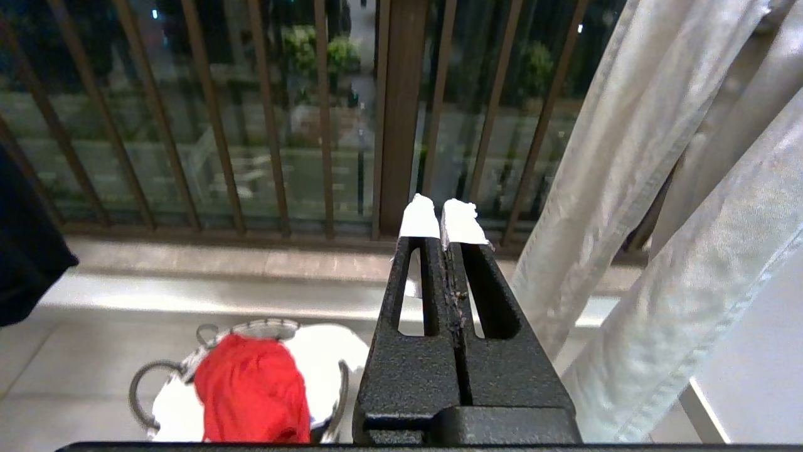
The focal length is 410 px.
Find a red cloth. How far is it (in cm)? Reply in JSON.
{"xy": [249, 380], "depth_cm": 75.8}
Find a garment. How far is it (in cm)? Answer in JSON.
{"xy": [37, 258], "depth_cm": 74.8}
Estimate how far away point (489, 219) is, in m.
1.133
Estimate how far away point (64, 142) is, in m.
1.021
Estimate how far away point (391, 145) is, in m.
0.959
